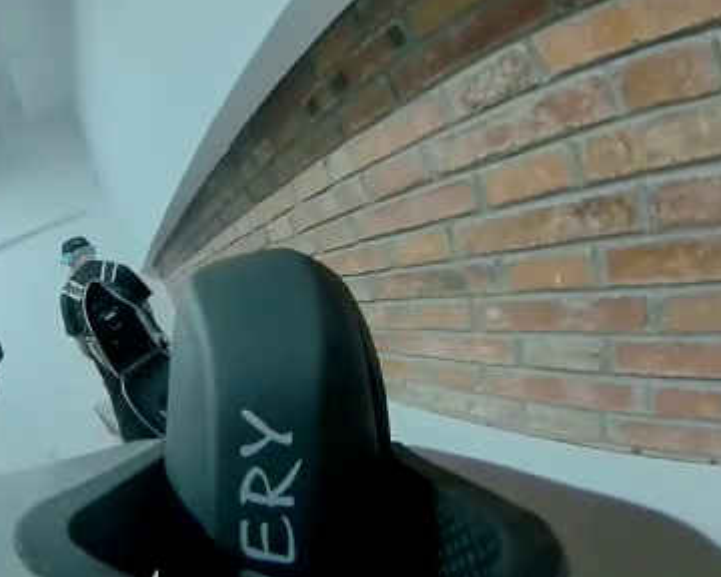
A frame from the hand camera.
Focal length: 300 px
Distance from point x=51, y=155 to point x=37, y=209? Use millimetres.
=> 506
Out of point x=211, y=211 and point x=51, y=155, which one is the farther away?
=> point x=51, y=155
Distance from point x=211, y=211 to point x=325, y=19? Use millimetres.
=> 784
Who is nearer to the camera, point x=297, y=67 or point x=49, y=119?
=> point x=297, y=67
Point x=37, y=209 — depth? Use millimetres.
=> 1525
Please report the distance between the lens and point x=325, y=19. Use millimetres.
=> 335
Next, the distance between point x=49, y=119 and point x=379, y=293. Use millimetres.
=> 3168
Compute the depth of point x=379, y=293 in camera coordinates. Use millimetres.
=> 595
